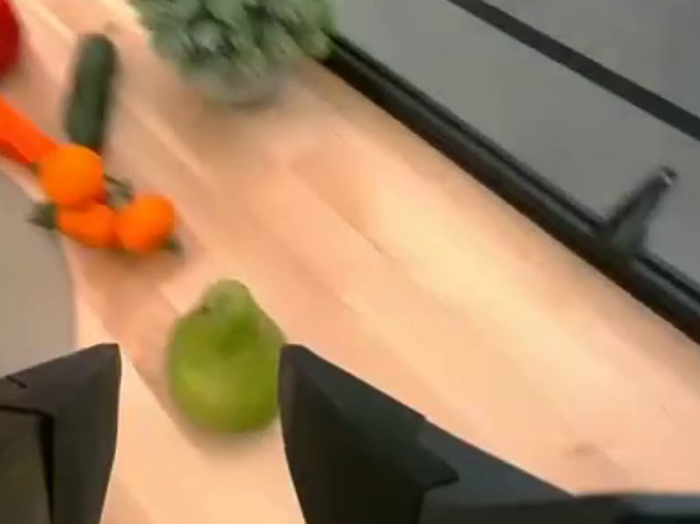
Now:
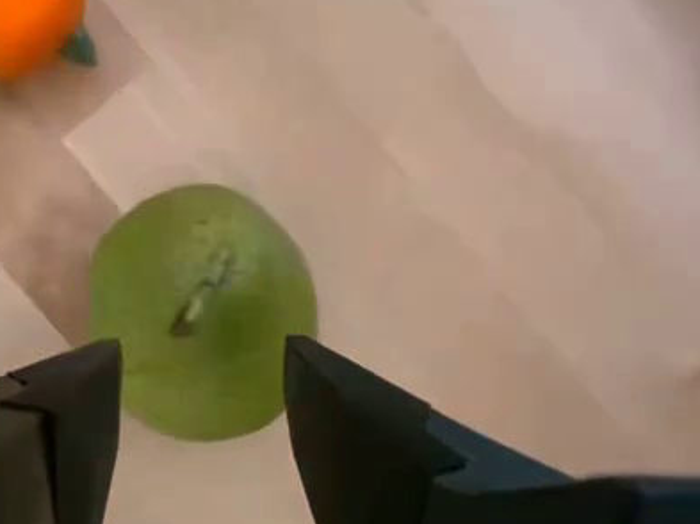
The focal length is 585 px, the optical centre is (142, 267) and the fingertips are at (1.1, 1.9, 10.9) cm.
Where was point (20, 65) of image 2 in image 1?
[145, 246]
